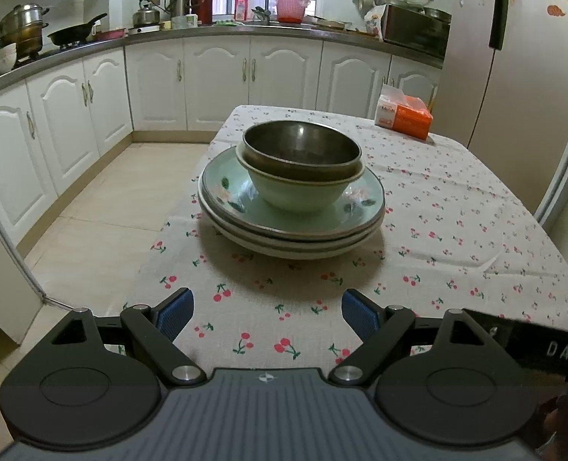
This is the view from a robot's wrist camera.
* **distance camera to point column 217, row 74 (millimetres):** 1207
* **distance camera to point column 336, row 350 (millimetres):** 159
* **distance camera to point column 158, row 74 (millimetres):** 1184
* **distance camera to point column 263, row 345 (millimetres):** 158
* **distance camera to point column 447, row 139 (millimetres):** 536
* **distance camera to point column 284, row 266 (millimetres):** 208
